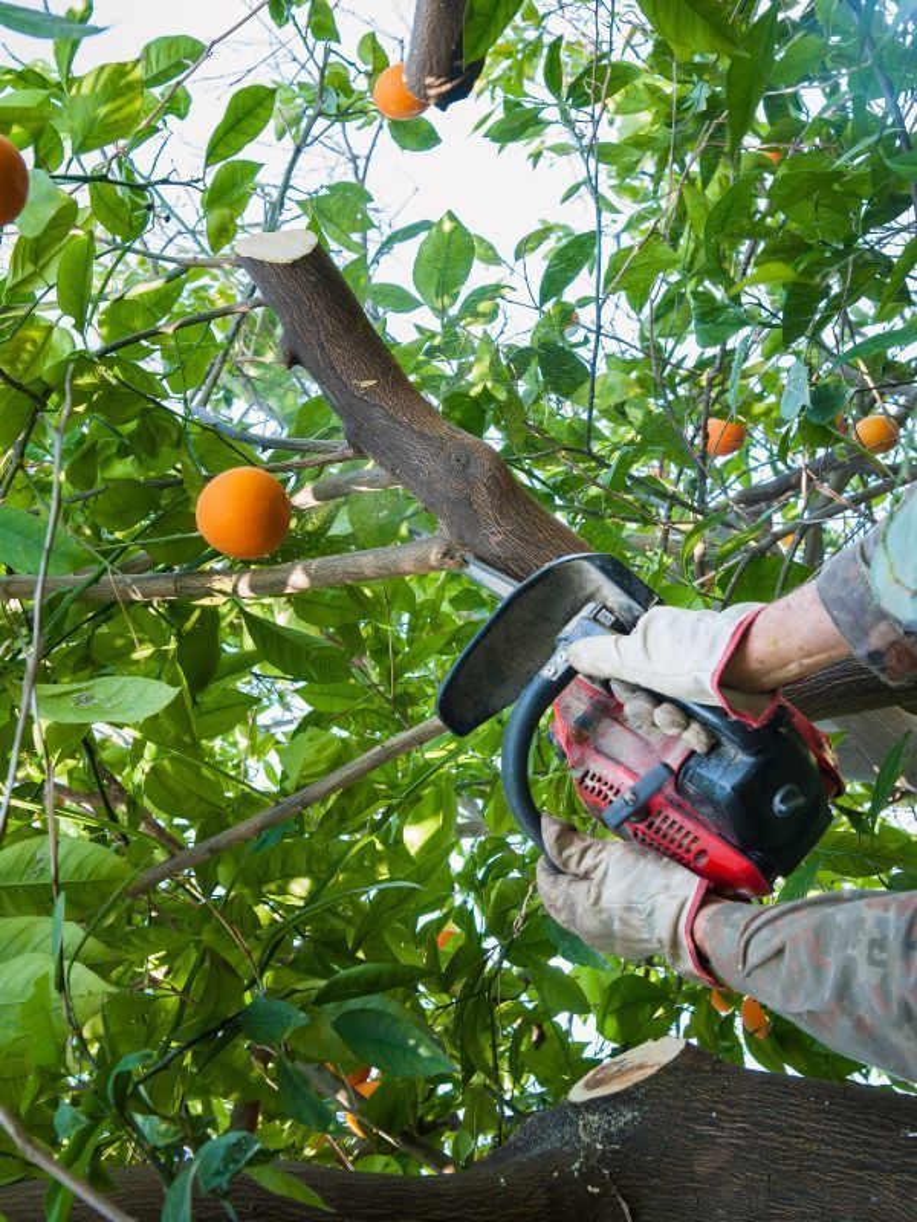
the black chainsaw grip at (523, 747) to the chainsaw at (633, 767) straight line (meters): 0.1
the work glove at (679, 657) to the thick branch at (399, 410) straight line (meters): 0.4
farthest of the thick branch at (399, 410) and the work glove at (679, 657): thick branch
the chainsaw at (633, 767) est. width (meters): 0.2
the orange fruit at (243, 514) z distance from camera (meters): 1.5
